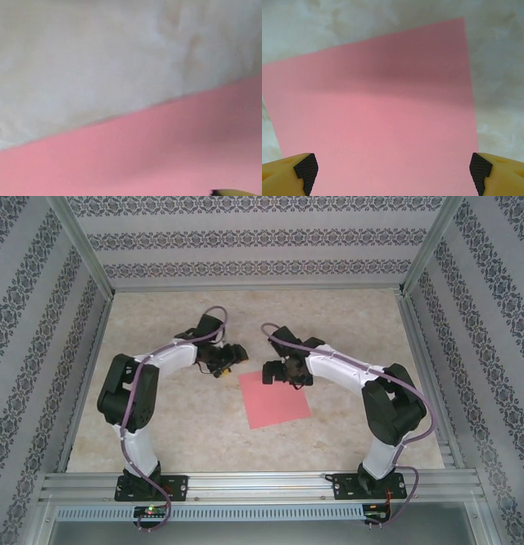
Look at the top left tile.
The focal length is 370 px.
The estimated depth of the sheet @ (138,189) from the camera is 7.3 in.
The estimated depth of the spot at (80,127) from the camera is 5.7 in.
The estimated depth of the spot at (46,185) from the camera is 5.7 in.
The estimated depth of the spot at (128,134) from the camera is 6.5 in.
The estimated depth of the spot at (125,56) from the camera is 5.8 in.
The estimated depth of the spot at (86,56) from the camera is 5.3 in.
